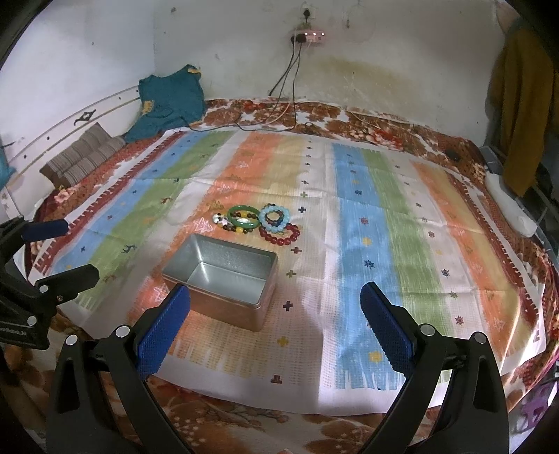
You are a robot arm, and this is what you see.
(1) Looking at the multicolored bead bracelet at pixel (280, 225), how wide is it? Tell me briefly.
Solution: About 6 centimeters across.
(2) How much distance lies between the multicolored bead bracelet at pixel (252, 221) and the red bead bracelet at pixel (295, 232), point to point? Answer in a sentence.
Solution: It's about 9 centimeters.
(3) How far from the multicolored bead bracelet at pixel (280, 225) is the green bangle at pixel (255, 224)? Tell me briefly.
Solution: Roughly 5 centimeters.
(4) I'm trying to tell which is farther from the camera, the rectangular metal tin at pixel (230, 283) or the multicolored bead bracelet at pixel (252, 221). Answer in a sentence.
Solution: The multicolored bead bracelet is more distant.
